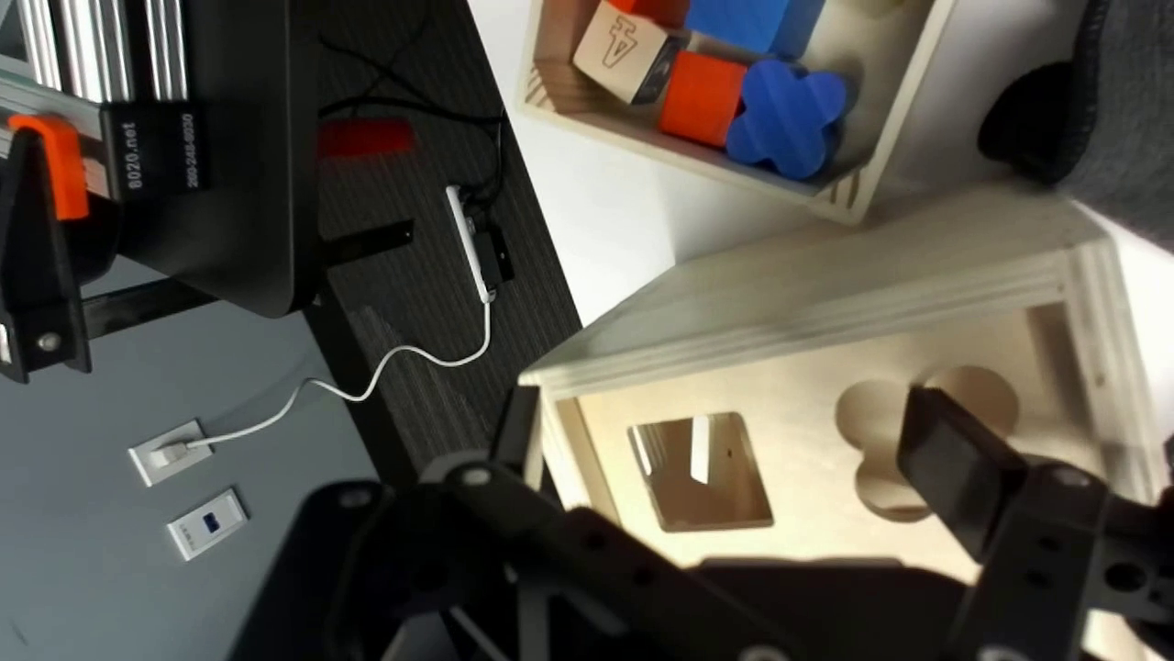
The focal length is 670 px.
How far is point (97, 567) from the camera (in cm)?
99.5
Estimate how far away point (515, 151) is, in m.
1.16
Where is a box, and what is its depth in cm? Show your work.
Location: (756, 354)
Opposite edges: (554, 483), (1138, 343)
Size in pixels = sqrt((1138 - 554)^2 + (483 - 343)^2) = 601 px
Real size: about 13.9 cm
Distance = focal length * real size / size in pixels = 670 * 13.9 / 601 = 15.5 cm
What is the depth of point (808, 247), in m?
0.22
